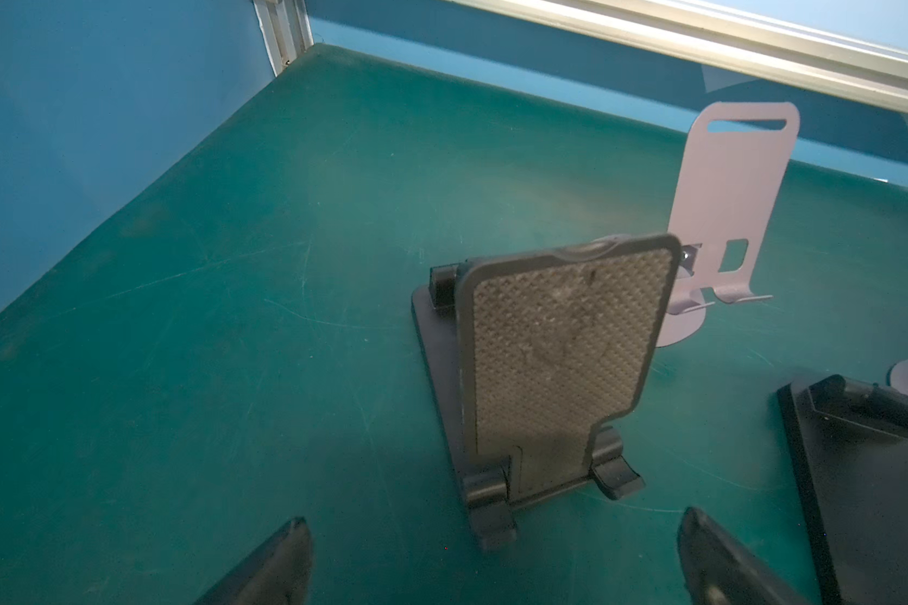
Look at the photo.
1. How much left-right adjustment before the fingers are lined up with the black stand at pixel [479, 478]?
0.3 centimeters to the left.
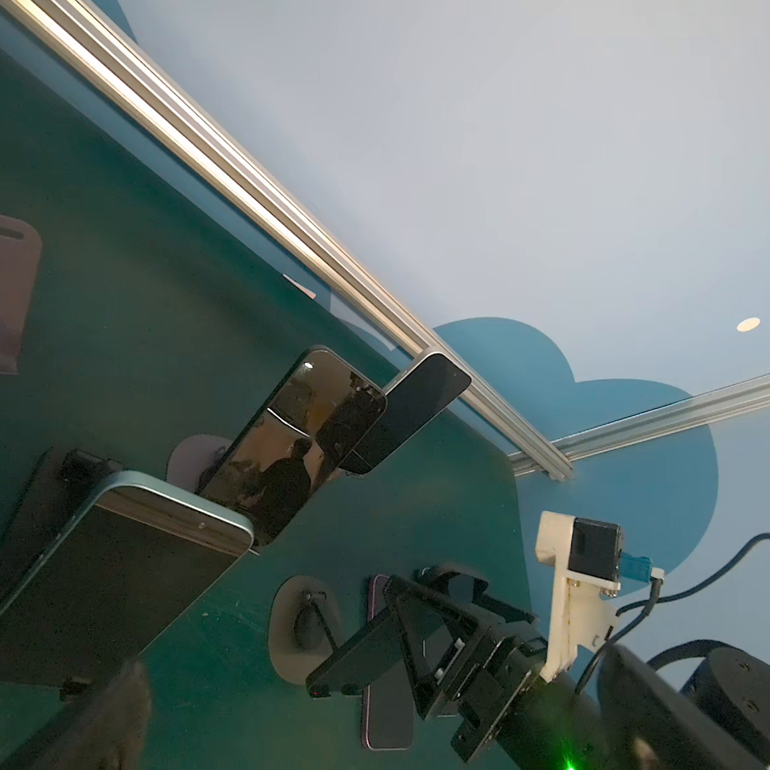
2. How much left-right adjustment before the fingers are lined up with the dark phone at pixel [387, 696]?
2.0 centimeters to the right.
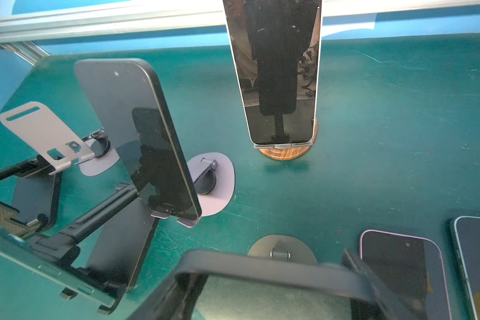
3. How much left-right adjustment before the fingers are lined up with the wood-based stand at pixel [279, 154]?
2.2 centimeters to the right.
